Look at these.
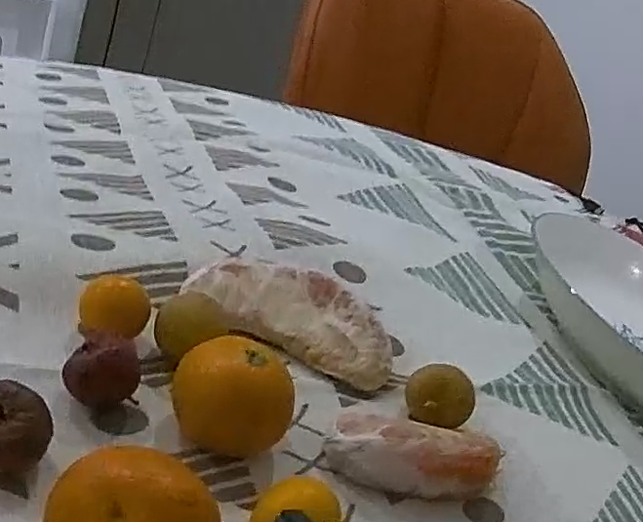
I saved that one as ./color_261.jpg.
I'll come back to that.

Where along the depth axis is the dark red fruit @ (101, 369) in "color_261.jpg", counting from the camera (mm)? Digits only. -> 213
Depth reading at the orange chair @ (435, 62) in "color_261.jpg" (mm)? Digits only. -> 919
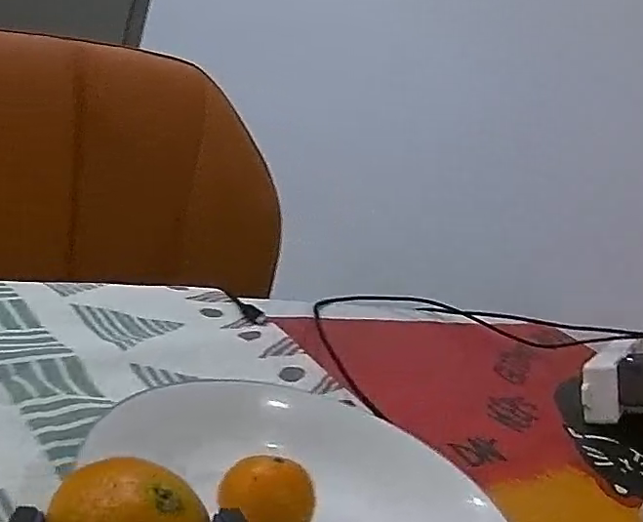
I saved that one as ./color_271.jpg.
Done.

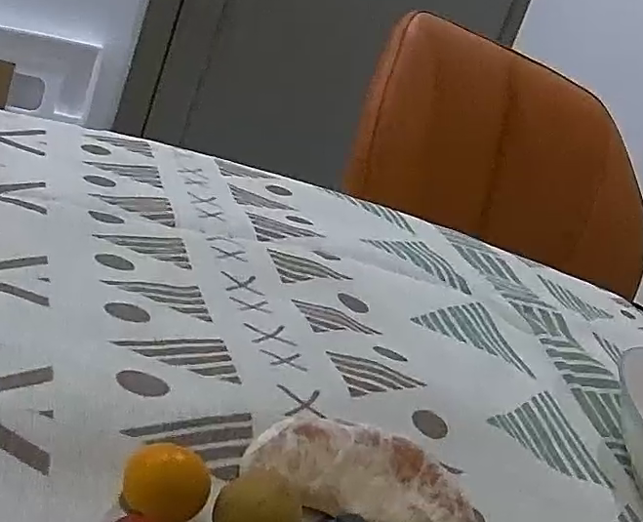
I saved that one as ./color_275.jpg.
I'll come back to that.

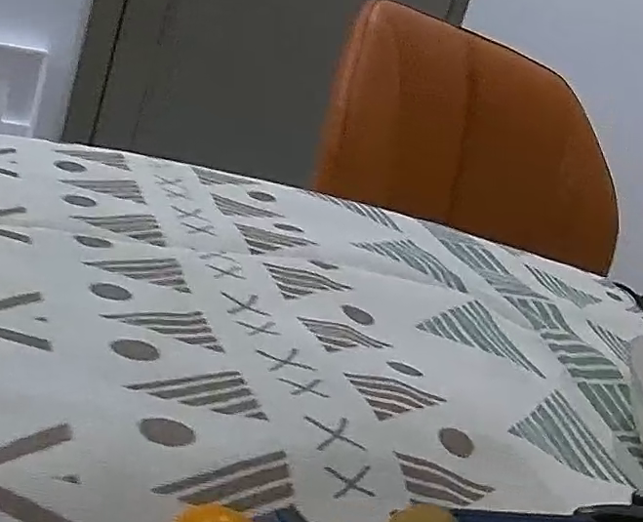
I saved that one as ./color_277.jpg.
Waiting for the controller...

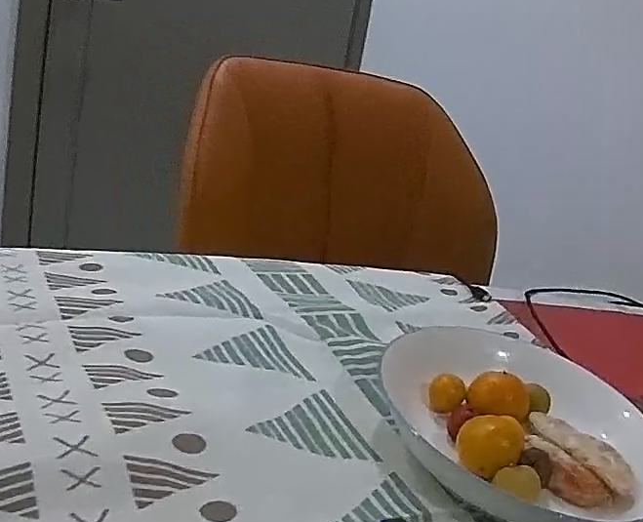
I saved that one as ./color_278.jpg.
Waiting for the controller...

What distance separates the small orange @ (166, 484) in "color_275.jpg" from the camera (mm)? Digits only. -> 193
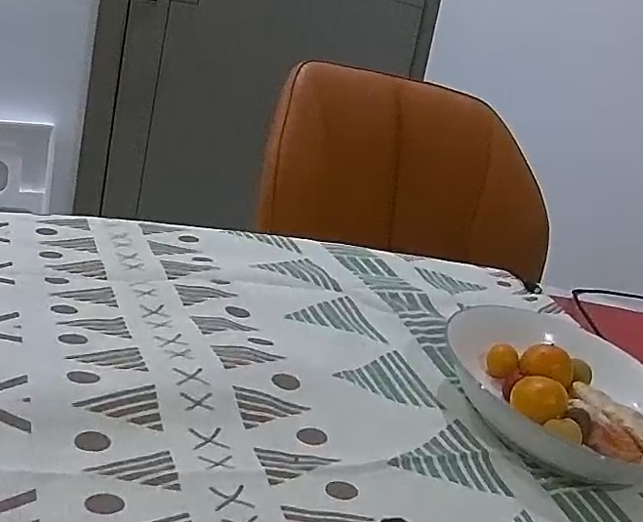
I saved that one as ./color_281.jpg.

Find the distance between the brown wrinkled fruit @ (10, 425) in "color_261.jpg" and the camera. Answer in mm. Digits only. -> 178
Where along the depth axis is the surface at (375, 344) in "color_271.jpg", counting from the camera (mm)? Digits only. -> 603
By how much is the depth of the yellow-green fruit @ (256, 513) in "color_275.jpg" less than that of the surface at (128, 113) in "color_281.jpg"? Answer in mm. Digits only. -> 1574
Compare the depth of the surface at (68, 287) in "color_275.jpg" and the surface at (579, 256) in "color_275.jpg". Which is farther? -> surface at (579, 256) in "color_275.jpg"
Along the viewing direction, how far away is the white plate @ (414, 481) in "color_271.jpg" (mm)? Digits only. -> 357
